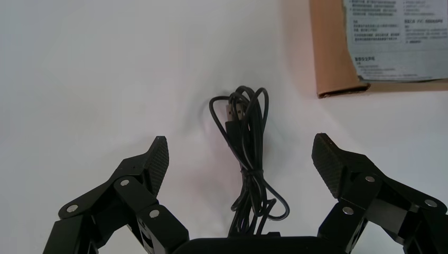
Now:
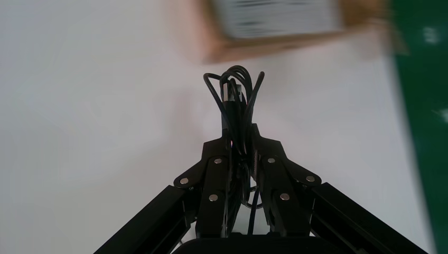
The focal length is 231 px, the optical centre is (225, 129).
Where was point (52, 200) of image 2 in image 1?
hidden
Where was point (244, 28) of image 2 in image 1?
[367, 68]
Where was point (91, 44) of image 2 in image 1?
[219, 67]
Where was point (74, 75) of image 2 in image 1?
[198, 97]
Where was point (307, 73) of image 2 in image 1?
[419, 123]
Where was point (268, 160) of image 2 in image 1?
on the gripper
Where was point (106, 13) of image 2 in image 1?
[238, 37]
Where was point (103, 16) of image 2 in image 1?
[235, 40]
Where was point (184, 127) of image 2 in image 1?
[290, 165]
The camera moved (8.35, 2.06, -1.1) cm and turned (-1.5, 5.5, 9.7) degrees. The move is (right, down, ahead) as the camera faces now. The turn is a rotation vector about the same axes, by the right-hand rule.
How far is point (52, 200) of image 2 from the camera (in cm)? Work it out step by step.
Match in image 1: hidden, so can't triangulate
Depth ~ 18.4 cm
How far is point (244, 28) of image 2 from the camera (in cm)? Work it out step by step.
Match in image 1: (367, 68)
Lens distortion: small
Corrected for the turn = (367, 68) rotated by (1.5, -5.5, -9.7) degrees = (327, 44)
Shift in x = 327 - 244 = 83 px
Pixels from centre = 327 - 225 = 102 px
Depth = (focal length * move right - pixels from centre * move ahead) / shift = (231 * 8.35 - 102 * (-1.1)) / 83 = (1928.85 - (-112.2)) / 83 = 2041.05 / 83 = 24.6 cm
